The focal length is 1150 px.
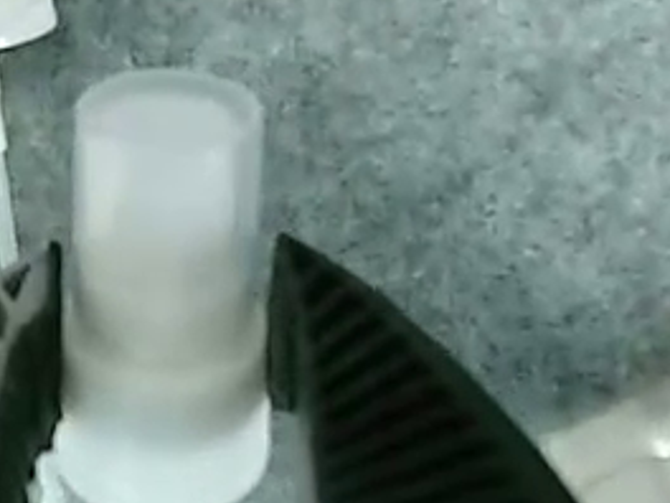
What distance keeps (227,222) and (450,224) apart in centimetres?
6.2

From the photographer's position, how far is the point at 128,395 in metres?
0.12

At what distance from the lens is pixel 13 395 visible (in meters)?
0.11

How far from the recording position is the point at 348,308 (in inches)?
4.79

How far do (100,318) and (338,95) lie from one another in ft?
0.18

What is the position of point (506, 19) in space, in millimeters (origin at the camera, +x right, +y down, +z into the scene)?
(23, -31, 157)

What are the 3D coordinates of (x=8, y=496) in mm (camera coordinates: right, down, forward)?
(-29, 22, 103)

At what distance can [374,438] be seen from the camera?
0.340ft

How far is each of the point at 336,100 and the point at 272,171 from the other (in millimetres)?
14

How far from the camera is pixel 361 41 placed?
6.17 inches

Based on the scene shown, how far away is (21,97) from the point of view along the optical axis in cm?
15.5

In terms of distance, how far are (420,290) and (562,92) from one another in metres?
0.04

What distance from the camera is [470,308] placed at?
0.18 m

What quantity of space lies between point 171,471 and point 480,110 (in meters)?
0.07

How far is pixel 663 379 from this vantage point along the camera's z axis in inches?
7.29

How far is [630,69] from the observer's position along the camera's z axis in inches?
6.42

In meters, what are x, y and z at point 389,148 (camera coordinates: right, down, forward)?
(0.008, -0.015, 0.166)

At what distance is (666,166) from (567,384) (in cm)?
4.0
